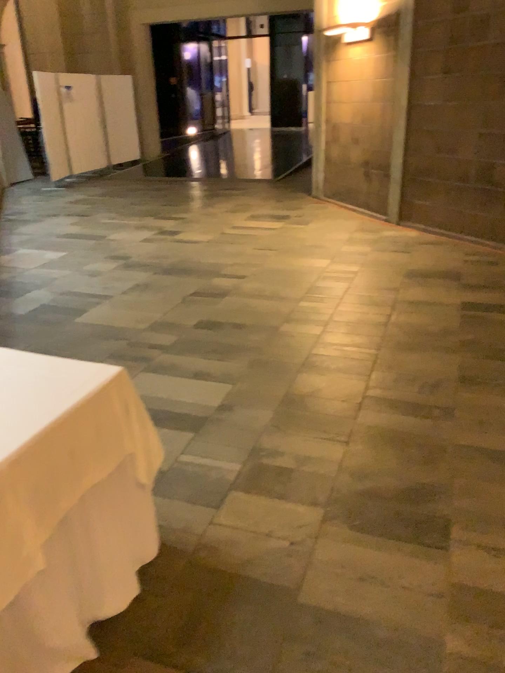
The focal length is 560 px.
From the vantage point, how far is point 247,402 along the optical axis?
295cm

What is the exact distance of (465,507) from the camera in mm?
2158

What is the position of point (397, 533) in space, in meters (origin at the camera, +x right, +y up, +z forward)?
(0.53, -0.75, 2.04)

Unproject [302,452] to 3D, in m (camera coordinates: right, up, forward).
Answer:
(0.23, -0.56, 2.53)

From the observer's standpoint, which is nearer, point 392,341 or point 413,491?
point 413,491

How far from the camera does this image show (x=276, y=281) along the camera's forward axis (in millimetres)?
4738

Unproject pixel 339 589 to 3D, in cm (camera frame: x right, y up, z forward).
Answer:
(29, -85, 182)

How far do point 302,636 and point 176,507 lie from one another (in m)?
0.73

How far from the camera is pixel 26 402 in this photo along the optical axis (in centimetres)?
155

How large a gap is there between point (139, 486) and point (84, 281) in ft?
10.9

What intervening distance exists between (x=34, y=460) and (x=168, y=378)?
1831 mm

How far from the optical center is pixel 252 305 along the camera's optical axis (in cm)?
426

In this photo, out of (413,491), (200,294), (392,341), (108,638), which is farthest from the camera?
(200,294)

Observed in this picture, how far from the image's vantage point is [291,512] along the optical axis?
2.17 meters

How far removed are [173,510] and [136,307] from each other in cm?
235

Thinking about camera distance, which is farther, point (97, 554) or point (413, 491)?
point (413, 491)

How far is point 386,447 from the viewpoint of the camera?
8.36ft

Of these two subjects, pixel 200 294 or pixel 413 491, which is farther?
pixel 200 294

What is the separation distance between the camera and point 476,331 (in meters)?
3.71

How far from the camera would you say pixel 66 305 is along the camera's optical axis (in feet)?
14.4

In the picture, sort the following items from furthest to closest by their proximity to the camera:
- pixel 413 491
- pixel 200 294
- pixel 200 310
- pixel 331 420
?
pixel 200 294, pixel 200 310, pixel 331 420, pixel 413 491

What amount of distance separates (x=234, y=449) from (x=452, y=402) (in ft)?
3.88

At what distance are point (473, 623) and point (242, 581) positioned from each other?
73cm
